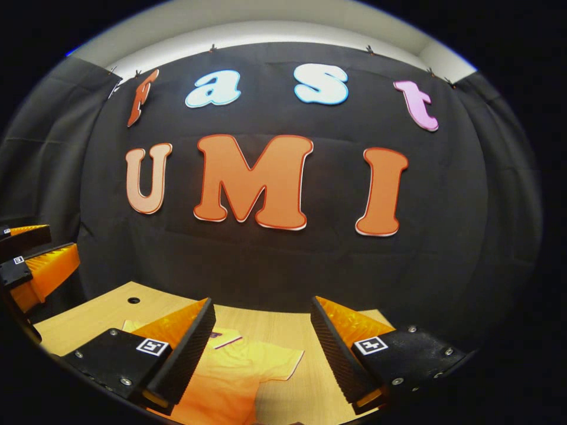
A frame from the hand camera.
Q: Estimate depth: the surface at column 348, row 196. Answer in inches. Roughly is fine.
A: The camera is 21 inches from the surface at column 348, row 196.
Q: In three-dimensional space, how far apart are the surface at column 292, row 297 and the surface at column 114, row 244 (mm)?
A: My estimate is 760 millimeters.
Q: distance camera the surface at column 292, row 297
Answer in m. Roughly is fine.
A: Depth: 0.58 meters.
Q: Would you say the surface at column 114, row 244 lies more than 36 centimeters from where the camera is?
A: Yep.
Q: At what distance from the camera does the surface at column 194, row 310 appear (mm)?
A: I'd say 108 millimeters.
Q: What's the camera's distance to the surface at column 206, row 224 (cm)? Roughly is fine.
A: About 55 centimeters.
